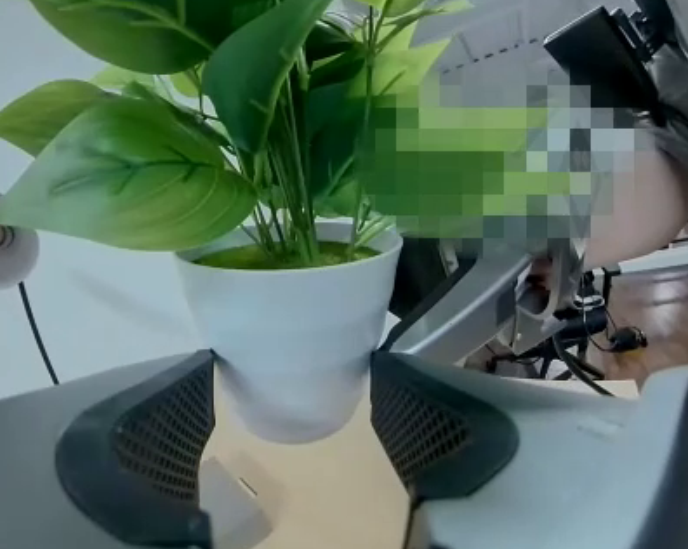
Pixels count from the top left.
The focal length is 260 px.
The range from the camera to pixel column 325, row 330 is 0.081 metres.
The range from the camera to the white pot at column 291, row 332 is 0.078 metres.
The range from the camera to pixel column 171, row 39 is 0.047 metres.
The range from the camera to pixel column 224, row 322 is 0.078 metres.
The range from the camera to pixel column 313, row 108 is 0.077 metres.
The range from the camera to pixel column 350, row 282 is 0.077 metres.
